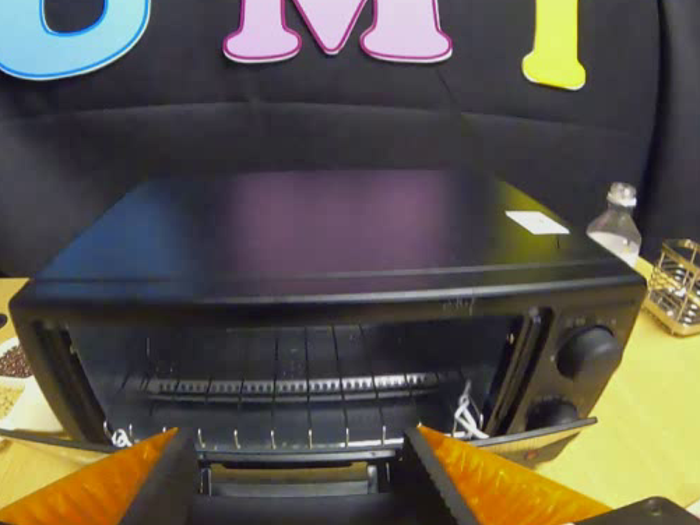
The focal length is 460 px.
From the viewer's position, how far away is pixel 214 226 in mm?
254

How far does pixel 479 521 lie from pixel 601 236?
40.7 cm

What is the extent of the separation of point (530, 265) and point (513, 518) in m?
0.154

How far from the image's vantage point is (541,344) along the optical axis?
0.216 meters

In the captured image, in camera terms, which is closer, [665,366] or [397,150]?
[665,366]

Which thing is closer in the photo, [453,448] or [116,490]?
[116,490]

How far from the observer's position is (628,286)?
0.209 meters

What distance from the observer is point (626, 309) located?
215mm

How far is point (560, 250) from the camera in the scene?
9.21 inches

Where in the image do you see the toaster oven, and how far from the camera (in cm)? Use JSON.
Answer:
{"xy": [324, 321], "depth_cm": 18.4}

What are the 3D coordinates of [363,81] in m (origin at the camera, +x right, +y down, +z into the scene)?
(0.026, -0.303, 0.624)

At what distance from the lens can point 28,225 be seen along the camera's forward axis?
23.59 inches

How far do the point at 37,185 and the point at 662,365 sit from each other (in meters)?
0.877

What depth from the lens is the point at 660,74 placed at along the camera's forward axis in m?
0.725

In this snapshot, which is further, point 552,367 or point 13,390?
point 13,390

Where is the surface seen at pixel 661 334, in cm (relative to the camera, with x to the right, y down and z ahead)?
(37.8, 9.9, 45.2)

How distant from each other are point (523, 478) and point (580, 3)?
88.3cm

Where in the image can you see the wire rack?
[282,384]

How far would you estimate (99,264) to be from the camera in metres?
0.202
